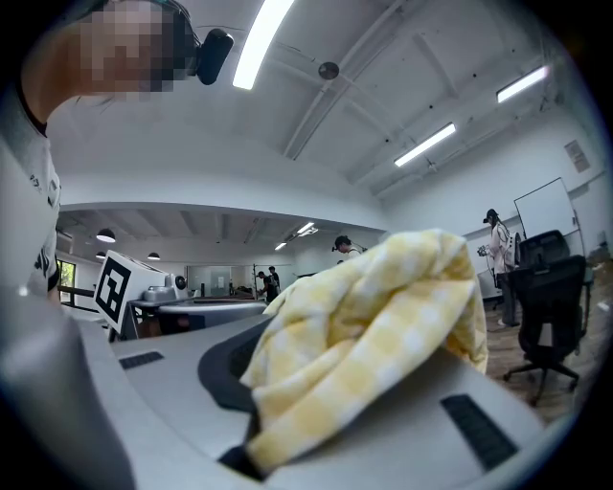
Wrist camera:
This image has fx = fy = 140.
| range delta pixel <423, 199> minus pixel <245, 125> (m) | 0.81 |
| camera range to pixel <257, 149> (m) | 2.05 |
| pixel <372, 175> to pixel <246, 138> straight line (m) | 2.63 |
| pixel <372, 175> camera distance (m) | 2.85 |
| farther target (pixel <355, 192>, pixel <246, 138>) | pixel <355, 192> |
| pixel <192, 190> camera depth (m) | 1.48 |
